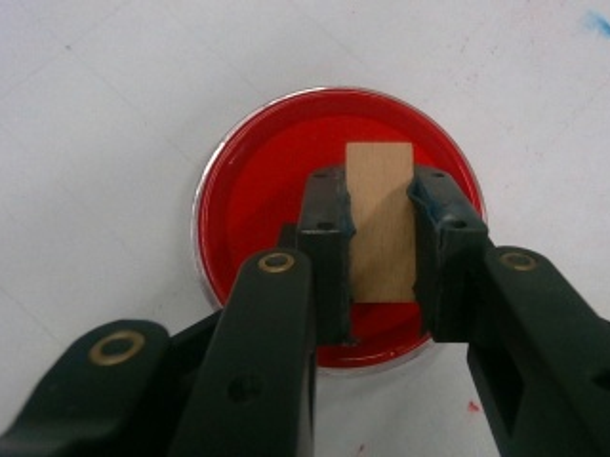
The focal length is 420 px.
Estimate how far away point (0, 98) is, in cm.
12.0
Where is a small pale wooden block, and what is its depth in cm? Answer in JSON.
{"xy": [378, 160], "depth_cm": 9.8}
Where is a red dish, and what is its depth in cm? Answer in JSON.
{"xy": [290, 138], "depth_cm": 11.3}
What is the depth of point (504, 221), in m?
0.13
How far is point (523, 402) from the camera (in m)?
0.06
